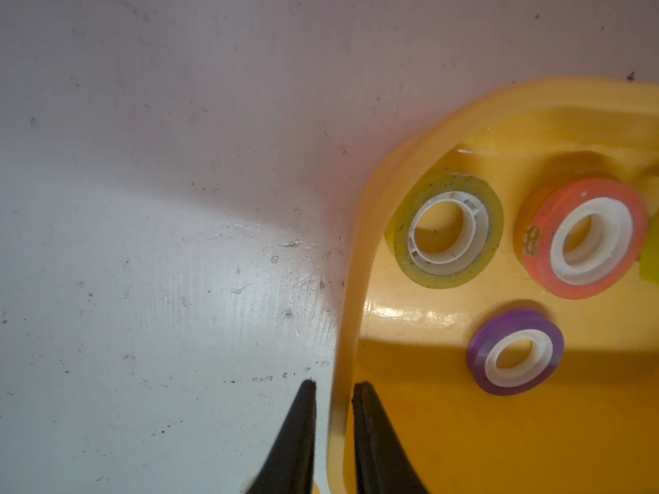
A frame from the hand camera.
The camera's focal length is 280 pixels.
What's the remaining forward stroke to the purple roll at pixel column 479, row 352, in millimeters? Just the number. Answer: 54
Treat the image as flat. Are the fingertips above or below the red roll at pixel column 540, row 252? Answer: Below
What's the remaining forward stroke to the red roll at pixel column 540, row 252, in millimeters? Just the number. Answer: 53
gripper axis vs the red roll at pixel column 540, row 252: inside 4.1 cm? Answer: No
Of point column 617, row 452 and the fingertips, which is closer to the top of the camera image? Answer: The fingertips
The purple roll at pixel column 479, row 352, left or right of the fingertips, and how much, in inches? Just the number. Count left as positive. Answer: -3.3
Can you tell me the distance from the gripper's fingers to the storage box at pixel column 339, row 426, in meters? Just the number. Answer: 0.012
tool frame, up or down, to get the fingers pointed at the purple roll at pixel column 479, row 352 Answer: down
